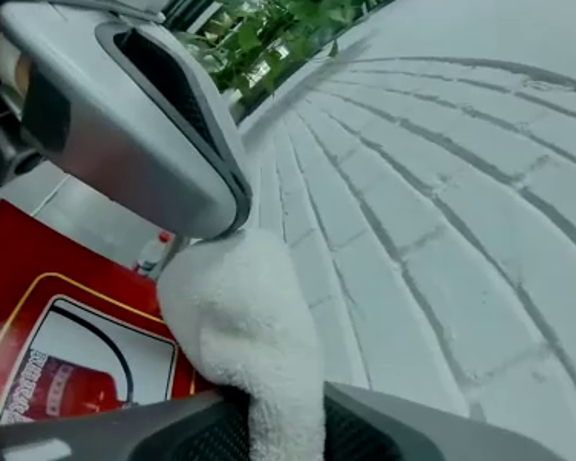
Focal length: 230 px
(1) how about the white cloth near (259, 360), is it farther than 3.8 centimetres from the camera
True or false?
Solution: True.
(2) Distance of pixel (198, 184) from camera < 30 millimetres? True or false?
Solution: False.
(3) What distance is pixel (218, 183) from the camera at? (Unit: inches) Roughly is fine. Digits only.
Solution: 3
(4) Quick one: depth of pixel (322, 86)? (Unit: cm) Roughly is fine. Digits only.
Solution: 89
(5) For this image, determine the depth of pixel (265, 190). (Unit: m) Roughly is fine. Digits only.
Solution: 0.57
